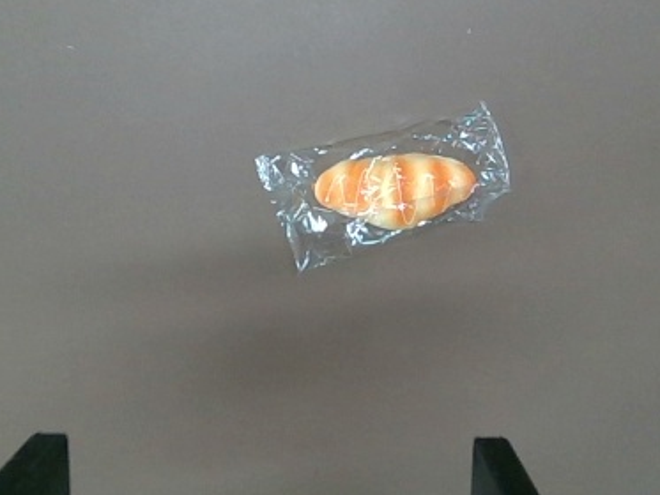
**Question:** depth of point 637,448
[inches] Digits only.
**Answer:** 25.7

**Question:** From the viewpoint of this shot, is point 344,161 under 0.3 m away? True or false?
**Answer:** false

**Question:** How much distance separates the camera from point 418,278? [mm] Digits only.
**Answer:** 612

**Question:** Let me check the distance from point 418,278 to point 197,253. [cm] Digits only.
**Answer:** 19.6

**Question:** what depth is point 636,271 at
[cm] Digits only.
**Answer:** 61.6

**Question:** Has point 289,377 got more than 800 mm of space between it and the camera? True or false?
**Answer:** false

